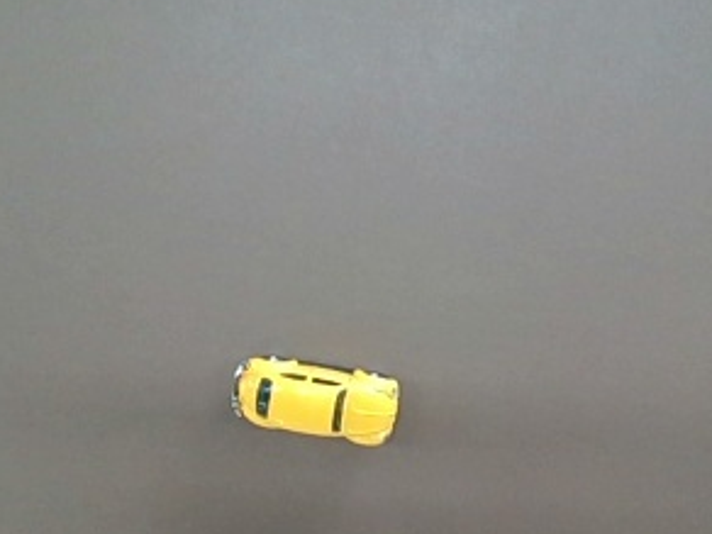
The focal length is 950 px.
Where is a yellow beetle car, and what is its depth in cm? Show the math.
Pixel: (279, 391)
Opposite edges: (235, 385), (396, 413)
Size in the image = sqrt((396 - 235)^2 + (413 - 385)^2) = 163 px
Real size ≈ 10.7 cm
Distance from the camera = focal length * real size / size in the image = 950 * 10.7 / 163 = 62.4 cm
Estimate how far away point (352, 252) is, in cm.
63.2
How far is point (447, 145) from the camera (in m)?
0.620
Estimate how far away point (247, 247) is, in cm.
63.3
